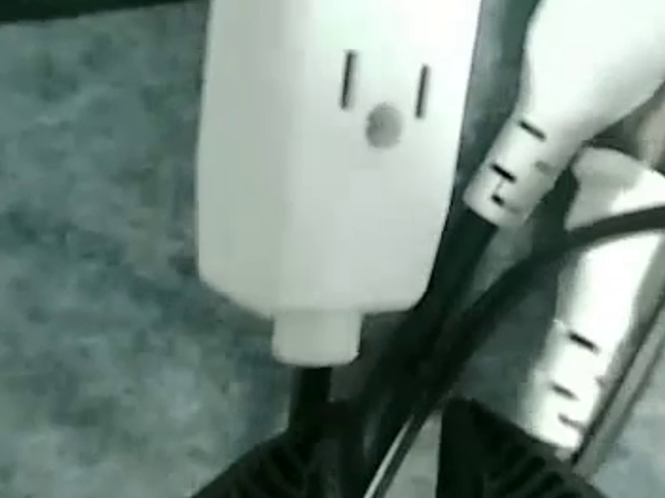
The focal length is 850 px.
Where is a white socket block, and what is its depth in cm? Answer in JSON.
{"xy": [343, 112], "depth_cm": 10.1}
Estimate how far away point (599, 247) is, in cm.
11.5
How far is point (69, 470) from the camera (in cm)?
13.3
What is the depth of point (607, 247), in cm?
11.5
